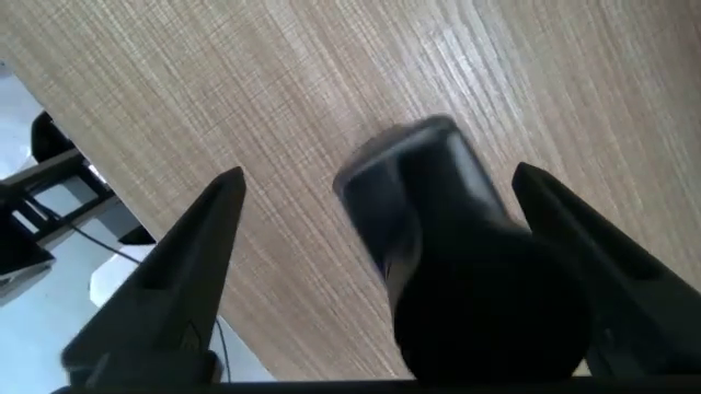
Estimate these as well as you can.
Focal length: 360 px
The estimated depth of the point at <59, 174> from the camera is 616 mm.
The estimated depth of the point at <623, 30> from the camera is 165 mm.
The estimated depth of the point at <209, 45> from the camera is 168 mm.
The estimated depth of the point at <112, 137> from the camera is 180 mm.
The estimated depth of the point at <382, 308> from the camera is 201 mm.
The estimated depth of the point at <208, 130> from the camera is 178 mm.
